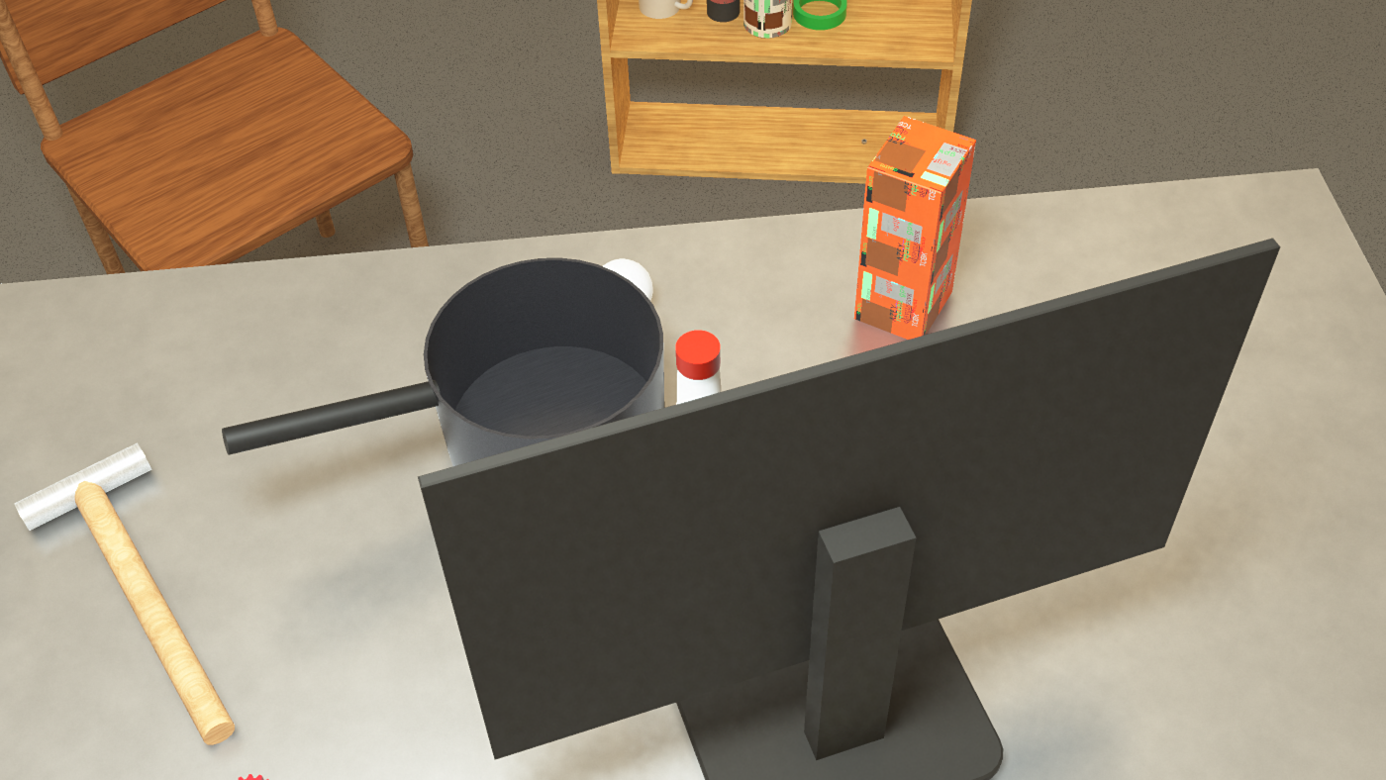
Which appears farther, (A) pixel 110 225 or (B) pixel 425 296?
(A) pixel 110 225

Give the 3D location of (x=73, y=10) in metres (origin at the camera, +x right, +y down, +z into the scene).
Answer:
(-0.909, -0.558, 2.257)

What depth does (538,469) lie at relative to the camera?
0.819m

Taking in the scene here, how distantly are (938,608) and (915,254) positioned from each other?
1.217 ft

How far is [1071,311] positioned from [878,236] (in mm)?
486

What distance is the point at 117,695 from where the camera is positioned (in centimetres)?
120.9

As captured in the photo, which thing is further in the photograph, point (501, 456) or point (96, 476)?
point (96, 476)

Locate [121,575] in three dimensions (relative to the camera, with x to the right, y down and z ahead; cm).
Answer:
(-46.6, 15.1, 125.3)

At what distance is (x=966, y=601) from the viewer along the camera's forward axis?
1.097 meters

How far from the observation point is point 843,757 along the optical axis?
1.151 meters

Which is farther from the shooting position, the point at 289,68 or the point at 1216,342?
the point at 289,68

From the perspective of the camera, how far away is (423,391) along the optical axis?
4.100 feet

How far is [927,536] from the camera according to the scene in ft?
3.311

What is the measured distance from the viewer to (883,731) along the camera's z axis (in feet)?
3.775

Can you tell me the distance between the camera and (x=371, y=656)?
122.6 centimetres

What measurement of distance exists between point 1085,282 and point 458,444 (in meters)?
0.619

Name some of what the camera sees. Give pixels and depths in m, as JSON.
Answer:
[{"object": "monitor", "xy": [826, 527], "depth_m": 0.959}, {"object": "box", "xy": [912, 227], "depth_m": 1.319}]

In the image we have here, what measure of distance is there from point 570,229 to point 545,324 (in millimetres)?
1477
